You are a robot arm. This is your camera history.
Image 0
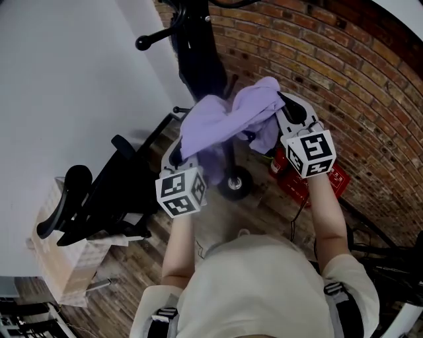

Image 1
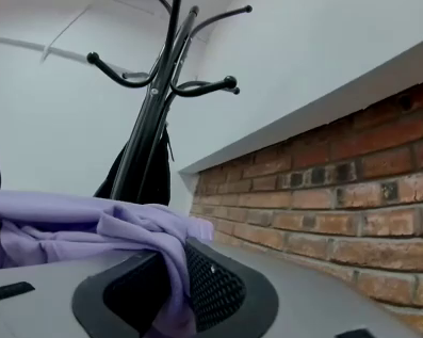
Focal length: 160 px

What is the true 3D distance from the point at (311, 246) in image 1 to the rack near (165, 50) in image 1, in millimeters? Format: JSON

{"estimate_mm": 512}

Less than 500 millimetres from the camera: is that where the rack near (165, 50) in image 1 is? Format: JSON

{"estimate": true}

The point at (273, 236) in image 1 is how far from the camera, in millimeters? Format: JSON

{"estimate_mm": 455}

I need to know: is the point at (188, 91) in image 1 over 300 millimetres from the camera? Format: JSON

{"estimate": false}

